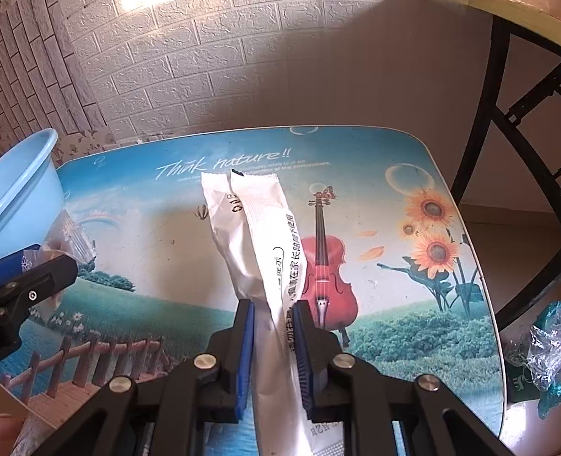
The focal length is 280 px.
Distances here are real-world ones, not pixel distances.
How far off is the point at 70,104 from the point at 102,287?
87.1 cm

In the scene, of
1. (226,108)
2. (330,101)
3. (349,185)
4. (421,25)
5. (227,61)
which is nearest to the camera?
(349,185)

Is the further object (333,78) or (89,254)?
(333,78)

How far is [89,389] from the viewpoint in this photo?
0.453ft

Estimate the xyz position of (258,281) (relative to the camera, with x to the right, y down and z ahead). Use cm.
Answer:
(-1.0, 2.4, 12.6)

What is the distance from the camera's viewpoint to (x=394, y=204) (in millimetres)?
227

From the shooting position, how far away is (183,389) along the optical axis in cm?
6.1

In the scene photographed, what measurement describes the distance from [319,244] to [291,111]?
1.865 ft

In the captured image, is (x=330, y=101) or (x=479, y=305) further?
(x=330, y=101)

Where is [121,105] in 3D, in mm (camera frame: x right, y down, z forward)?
(-478, -376, 694)

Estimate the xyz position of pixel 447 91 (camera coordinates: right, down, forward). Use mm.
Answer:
(421, -344, 551)

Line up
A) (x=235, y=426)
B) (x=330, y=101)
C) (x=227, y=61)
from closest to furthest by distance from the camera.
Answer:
(x=235, y=426)
(x=227, y=61)
(x=330, y=101)

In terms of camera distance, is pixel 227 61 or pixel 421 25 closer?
pixel 421 25

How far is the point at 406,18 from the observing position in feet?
1.450

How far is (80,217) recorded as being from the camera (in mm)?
266

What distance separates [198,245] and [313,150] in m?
0.158

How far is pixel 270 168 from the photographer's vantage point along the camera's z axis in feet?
0.904

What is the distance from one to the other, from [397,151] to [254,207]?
20.2 centimetres

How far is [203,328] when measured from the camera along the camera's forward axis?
6.67 inches

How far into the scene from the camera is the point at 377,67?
1.807ft

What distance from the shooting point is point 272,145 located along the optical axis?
12.01 inches

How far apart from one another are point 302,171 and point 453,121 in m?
0.604

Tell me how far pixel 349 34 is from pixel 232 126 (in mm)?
398
